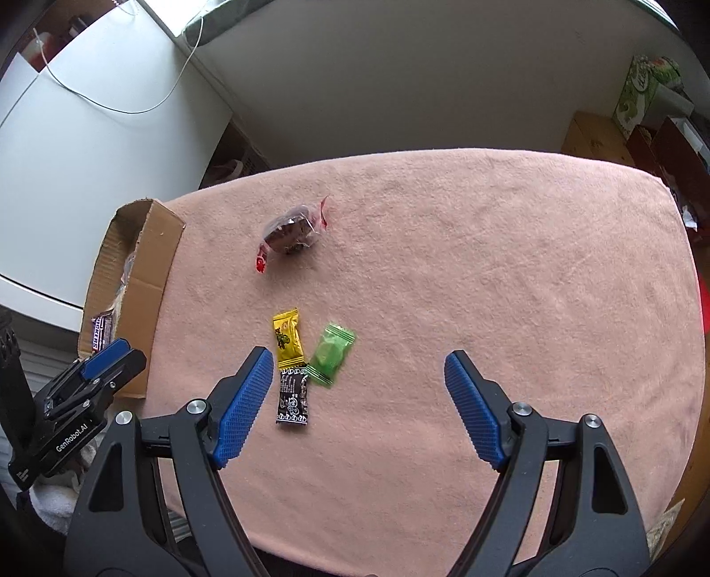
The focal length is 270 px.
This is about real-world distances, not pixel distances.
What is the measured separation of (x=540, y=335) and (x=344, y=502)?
7.60 inches

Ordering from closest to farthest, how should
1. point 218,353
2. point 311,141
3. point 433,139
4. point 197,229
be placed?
point 218,353 → point 197,229 → point 433,139 → point 311,141

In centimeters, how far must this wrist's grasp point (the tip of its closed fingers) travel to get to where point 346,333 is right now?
7.5

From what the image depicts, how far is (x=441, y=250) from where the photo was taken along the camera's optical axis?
0.20 metres

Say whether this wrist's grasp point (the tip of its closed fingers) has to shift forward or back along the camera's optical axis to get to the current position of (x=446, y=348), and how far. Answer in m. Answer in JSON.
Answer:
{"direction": "forward", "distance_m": 0.052}

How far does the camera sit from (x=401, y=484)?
156 millimetres

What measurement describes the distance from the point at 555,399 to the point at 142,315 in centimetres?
41.6

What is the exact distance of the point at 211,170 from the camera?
2.417 feet

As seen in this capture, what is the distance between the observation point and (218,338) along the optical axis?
0.24 metres

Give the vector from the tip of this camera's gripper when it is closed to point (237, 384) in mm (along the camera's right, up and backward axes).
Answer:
(-42, 1, 46)

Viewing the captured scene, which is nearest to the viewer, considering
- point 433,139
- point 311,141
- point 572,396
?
point 572,396

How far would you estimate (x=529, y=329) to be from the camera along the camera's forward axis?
166 mm

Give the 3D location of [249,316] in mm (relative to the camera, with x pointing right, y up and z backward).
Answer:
(-98, -33, -237)

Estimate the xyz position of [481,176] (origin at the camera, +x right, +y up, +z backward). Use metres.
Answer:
(0.110, 0.092, -0.211)

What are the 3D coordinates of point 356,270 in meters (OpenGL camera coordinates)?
(0.000, 0.008, -0.219)

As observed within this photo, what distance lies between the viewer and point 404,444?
0.547 feet

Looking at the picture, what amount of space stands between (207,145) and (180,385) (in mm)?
588

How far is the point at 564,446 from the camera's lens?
53mm

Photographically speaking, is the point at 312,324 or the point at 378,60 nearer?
the point at 312,324

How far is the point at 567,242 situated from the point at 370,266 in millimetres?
167

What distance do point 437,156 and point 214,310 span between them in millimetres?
265

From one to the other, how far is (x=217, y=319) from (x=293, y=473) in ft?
0.53

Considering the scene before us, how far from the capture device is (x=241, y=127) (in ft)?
2.22

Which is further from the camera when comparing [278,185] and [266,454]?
[278,185]

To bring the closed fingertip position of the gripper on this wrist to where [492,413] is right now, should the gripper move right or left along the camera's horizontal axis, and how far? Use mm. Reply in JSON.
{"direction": "right", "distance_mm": 40}

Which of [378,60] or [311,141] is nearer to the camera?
[378,60]

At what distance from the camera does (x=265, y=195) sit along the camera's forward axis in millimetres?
276
